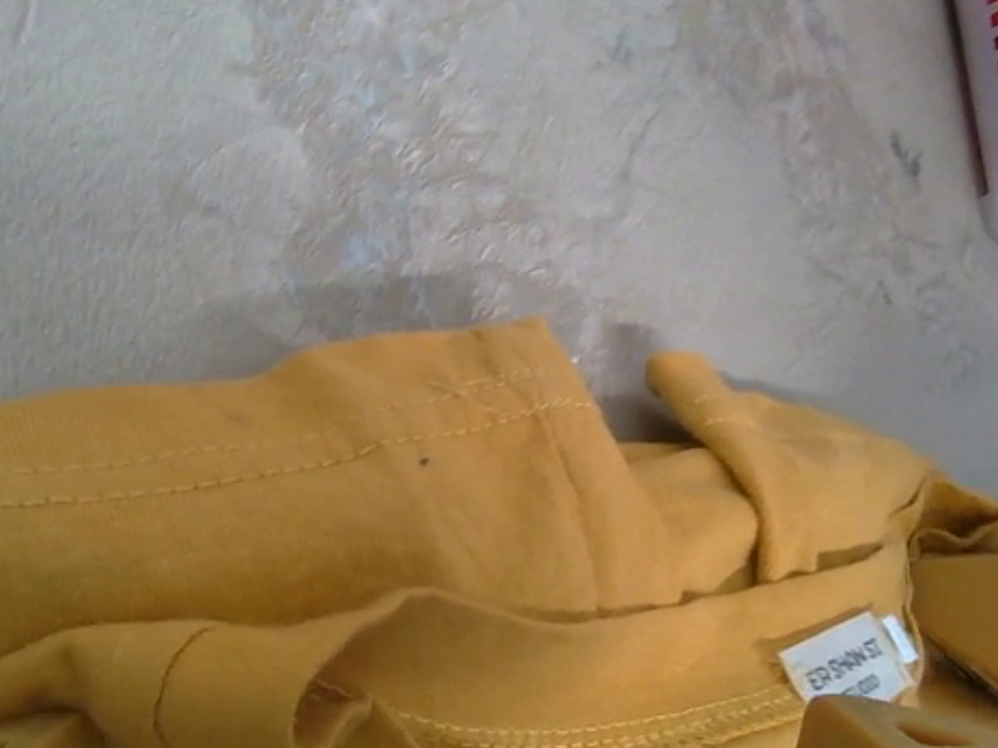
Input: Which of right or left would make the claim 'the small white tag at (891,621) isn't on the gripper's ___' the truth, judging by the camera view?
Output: left
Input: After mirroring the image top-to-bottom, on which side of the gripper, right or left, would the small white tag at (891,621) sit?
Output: right
